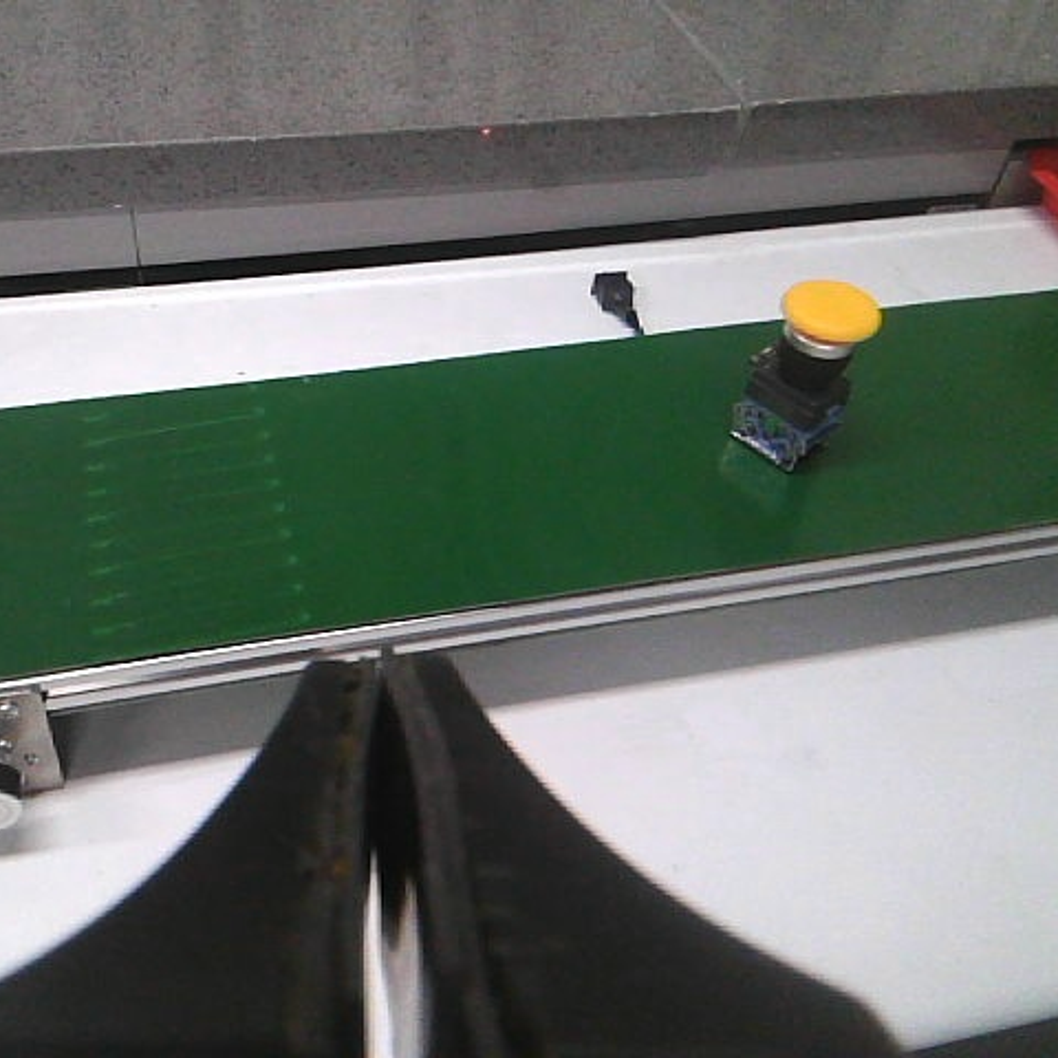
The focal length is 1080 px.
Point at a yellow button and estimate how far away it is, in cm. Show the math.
Position in the image: (827, 309)
Edges: (783, 311), (880, 311)
Size in the image = 880 - 783 = 97 px
Actual size ≈ 3.5 cm
Distance from the camera = focal length × actual size / size in the image = 1080 × 3.5 / 97 = 39.0 cm
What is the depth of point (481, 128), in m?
0.625
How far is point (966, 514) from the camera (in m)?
0.447
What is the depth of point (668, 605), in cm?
42.8
